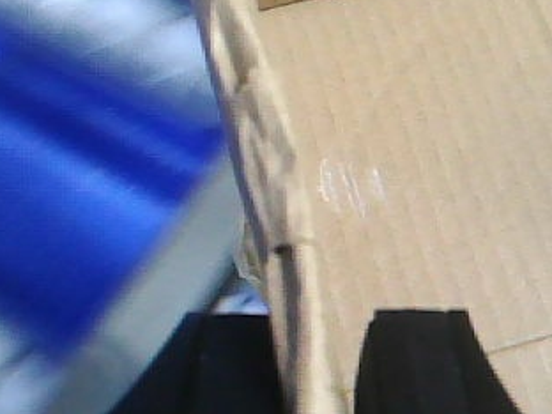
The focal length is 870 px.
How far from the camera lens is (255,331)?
105 mm

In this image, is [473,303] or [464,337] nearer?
[464,337]

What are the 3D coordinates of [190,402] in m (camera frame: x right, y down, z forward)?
(-0.009, 0.020, 0.093)

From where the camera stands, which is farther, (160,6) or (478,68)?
(160,6)

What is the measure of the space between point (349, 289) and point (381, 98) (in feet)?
0.240

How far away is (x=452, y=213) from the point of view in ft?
0.980

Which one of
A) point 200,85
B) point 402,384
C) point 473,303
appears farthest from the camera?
point 200,85

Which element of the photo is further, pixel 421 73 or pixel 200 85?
pixel 200 85

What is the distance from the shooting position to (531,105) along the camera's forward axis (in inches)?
12.30

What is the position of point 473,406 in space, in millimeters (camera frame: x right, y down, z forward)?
(20, 20, 91)

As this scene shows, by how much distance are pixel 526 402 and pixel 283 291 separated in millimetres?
197

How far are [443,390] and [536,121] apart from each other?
0.236 m

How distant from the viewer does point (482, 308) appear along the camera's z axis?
286 millimetres

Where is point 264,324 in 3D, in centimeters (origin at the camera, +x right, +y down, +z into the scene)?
(-0.1, 1.4, 10.5)

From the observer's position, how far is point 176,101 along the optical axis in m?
0.408

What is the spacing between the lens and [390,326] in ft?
0.338

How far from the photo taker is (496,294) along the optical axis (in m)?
0.288

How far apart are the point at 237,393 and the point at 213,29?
1.91 inches

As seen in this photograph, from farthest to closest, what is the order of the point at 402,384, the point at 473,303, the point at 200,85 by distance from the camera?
the point at 200,85, the point at 473,303, the point at 402,384

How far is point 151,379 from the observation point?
0.097 meters

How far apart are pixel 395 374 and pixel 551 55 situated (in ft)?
0.828

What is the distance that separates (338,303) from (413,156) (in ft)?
0.197

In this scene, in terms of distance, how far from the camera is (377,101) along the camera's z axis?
1.033 ft
